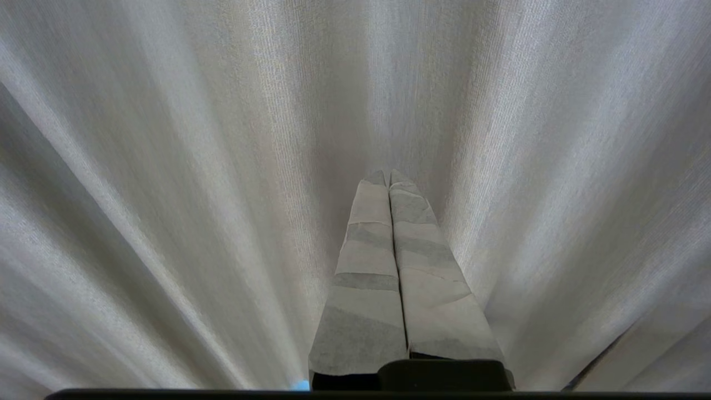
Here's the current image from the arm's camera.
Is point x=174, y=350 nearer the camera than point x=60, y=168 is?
no
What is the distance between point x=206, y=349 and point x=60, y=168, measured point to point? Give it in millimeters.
423
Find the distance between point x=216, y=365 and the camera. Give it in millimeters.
735
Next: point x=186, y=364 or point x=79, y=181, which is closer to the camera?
point x=79, y=181
